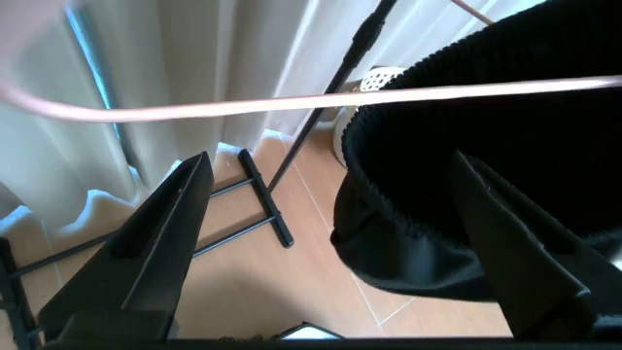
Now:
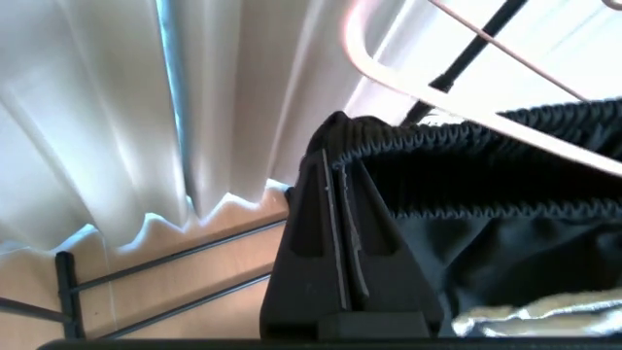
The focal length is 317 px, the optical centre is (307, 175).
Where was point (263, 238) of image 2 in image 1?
[216, 204]
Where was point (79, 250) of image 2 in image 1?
[14, 234]
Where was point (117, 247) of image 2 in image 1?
[58, 227]
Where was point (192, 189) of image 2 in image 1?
[134, 159]
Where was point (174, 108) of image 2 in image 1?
[92, 67]
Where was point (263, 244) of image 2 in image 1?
[220, 211]
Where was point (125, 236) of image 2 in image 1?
[67, 216]
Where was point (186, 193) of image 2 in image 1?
[129, 168]
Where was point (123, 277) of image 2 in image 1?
[70, 257]
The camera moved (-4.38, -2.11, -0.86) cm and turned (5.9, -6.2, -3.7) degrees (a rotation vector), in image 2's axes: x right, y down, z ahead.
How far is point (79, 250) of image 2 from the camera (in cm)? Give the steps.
In image 1: (14, 234)
Lens distortion: small
Without the rotation = (14, 234) rotated by (-5.9, 6.2, 3.7) degrees = (63, 245)
Parallax in x = 63 - 79 = -16 px
Pixels from centre = 63 - 307 = -244 px
Depth = (focal length * move right - pixels from centre * move ahead) / parallax = (317 * (-4.38) - (-244) * (-0.86)) / (-16) = (-1388.46 - 209.84) / (-16) = -1598.3 / (-16) = 99.9 cm
